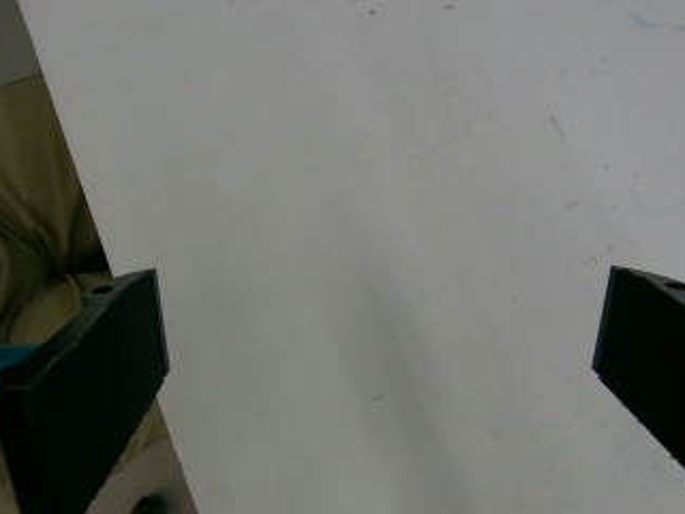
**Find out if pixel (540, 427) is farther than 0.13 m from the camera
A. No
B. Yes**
B. Yes

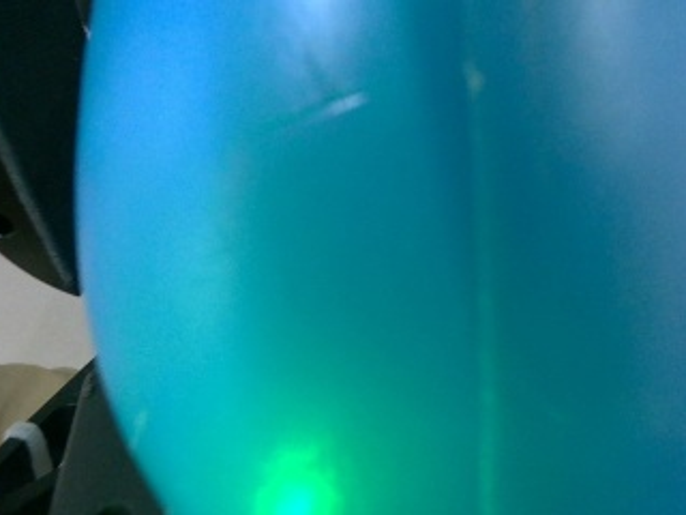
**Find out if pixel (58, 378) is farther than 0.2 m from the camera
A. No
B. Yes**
B. Yes

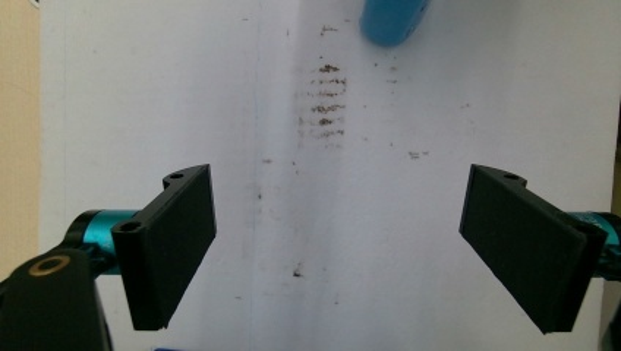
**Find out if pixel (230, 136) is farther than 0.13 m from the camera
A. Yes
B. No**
A. Yes

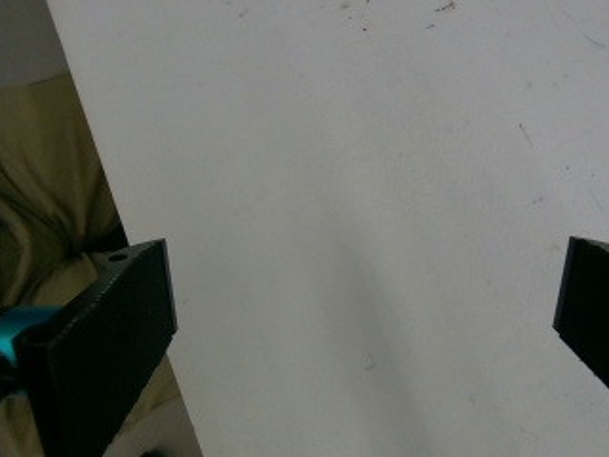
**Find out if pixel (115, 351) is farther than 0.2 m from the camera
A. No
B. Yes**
A. No

